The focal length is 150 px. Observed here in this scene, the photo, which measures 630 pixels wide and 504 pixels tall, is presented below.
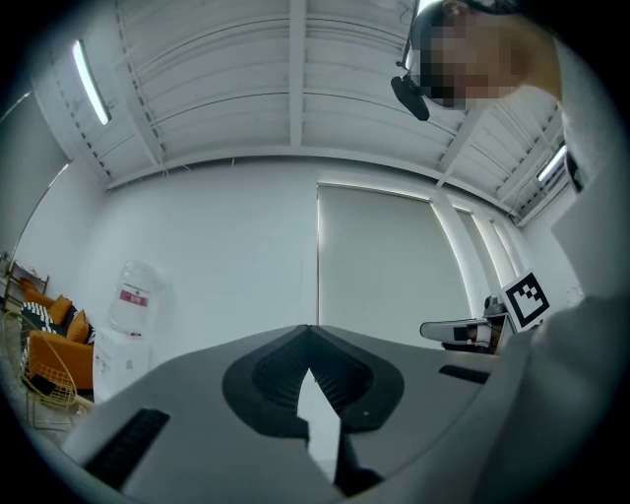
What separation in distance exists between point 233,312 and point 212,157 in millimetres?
1734

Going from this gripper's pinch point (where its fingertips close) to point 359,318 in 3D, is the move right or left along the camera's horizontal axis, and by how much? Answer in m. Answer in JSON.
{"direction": "right", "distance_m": 0.322}

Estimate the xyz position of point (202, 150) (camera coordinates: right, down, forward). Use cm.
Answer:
(-138.6, -128.5, 138.2)

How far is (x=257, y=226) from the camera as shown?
107.3 centimetres

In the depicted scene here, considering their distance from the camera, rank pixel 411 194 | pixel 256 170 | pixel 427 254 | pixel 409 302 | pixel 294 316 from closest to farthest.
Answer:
1. pixel 294 316
2. pixel 409 302
3. pixel 427 254
4. pixel 256 170
5. pixel 411 194

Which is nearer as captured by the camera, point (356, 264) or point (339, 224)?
point (356, 264)

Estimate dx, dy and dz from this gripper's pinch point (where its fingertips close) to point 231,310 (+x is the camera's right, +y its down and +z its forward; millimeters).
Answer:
(-481, 290, 663)

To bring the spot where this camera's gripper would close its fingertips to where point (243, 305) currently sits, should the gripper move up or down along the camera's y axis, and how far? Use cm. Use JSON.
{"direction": "down", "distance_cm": 26.1}

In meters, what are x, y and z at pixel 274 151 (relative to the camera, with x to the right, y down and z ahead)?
(-0.411, -1.081, 1.377)

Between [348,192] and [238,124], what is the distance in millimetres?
1463

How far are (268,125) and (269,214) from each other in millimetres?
1074

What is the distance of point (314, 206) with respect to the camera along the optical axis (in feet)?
3.99

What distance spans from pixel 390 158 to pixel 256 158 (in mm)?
1574

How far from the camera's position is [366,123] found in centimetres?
123.2

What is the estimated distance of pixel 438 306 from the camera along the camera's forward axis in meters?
1.02

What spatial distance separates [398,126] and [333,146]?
0.78 m

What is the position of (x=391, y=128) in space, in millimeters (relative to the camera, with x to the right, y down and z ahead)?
(868, -1368, 1236)

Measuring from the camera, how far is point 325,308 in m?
0.98

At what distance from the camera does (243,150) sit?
1.34 meters

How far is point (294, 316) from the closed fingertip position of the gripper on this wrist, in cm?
75.6

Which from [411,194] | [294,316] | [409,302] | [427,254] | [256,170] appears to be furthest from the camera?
[411,194]

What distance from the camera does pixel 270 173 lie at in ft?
4.67

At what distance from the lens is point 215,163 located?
1.53m

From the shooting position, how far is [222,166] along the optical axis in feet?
4.88

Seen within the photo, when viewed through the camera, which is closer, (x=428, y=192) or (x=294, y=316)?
(x=294, y=316)

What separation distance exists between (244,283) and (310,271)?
16.54 inches
